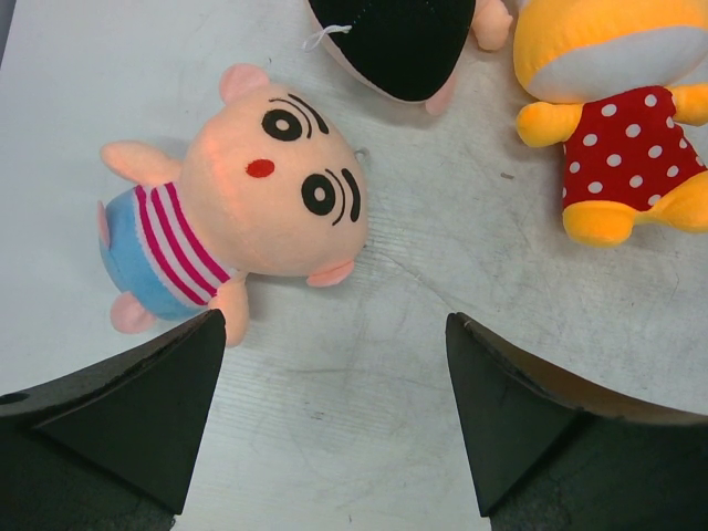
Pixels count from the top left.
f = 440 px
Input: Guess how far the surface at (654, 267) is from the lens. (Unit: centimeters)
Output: The depth is 33.4 cm.
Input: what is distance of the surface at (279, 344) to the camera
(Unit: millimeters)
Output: 323 mm from the camera.
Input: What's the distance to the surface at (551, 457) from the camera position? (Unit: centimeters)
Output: 7.1 cm.
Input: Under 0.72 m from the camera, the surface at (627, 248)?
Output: Yes.
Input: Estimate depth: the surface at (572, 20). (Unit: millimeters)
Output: Roughly 263 mm.
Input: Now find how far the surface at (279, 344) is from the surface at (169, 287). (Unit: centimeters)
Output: Roughly 9.7 cm in a straight line.
